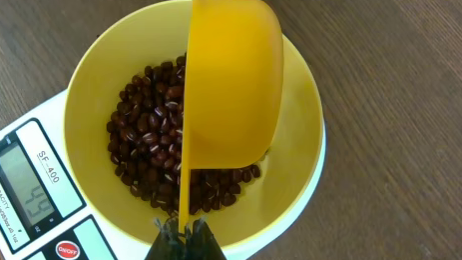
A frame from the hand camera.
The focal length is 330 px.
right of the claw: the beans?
no
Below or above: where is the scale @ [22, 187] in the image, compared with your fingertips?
In the image, the scale @ [22, 187] is above the fingertips.
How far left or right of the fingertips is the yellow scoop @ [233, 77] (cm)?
The lateral shift required before the jaws line up with the yellow scoop is 1.5cm to the right.
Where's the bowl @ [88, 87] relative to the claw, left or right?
To reach the bowl, the hand has to go left.
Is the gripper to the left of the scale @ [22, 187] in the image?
no
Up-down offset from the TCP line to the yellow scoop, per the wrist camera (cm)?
In the tool frame, the yellow scoop's up/down displacement from the approach line is 3.7cm up.
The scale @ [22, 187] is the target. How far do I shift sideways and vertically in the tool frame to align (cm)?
The in-plane displacement from the gripper axis to the scale @ [22, 187] amounts to 10.7cm to the left and 5.5cm down.
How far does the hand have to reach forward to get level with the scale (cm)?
Along the tool axis, the scale sits beyond the tool tip by 9.5cm.
